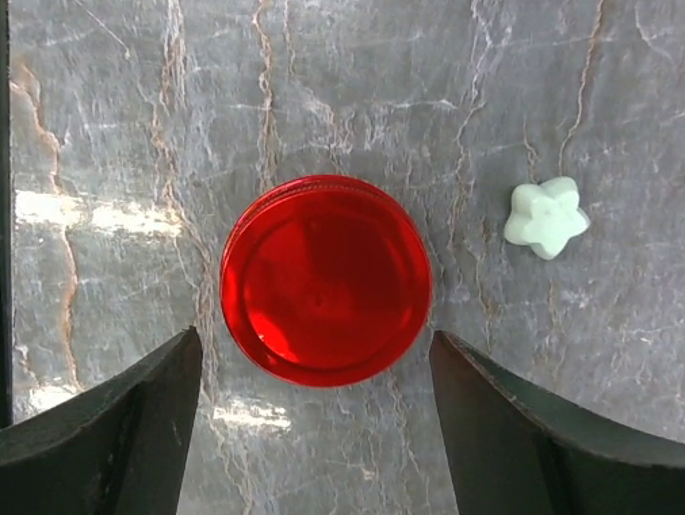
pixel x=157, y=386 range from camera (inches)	4.3
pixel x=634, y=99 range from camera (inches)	6.2
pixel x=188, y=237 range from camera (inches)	6.2
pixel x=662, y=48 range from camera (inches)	6.1
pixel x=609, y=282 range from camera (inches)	6.9
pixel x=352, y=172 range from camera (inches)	6.2
